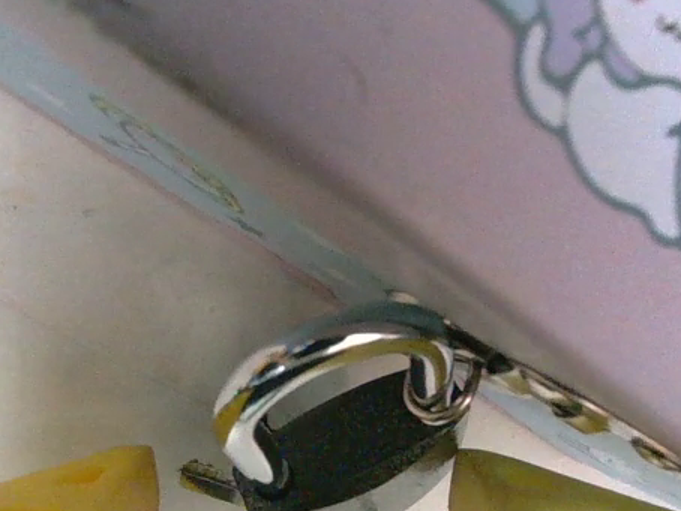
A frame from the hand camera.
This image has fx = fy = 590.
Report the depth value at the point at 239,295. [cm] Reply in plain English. Approximately 11 centimeters.
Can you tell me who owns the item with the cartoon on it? I can't tell who owns it from this picture.
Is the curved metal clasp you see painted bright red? No, the curved metal clasp is shiny silver.
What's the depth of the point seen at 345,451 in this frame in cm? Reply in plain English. The depth is 8 centimeters.
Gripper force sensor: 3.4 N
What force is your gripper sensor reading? 3.4 N
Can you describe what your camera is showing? I see a shiny curved metal clasp with a small ring and chain and a dark piece beside it, next to a pinkish-purple item with a white cartoon character, with my yellow gripper tips at the bottom.
